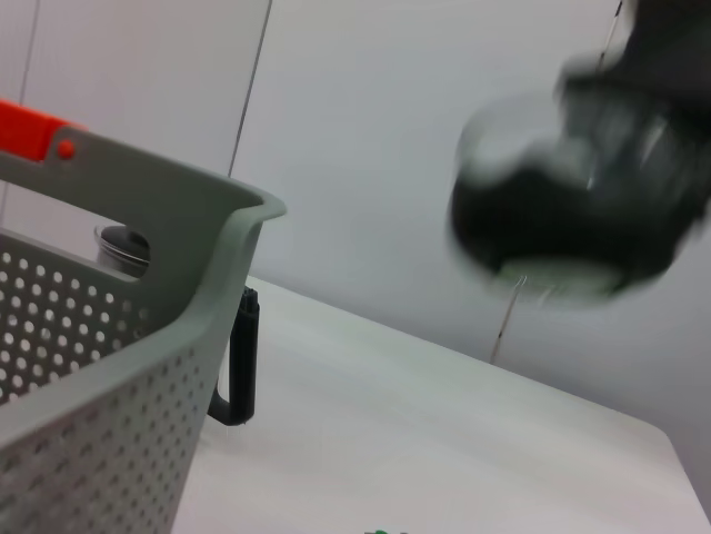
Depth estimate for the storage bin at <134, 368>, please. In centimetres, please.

18.3

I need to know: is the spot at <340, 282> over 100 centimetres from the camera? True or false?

false

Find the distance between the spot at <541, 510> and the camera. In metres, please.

0.508

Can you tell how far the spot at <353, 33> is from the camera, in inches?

31.6

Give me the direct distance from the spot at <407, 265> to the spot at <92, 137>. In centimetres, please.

55.4

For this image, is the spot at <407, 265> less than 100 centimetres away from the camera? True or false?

true

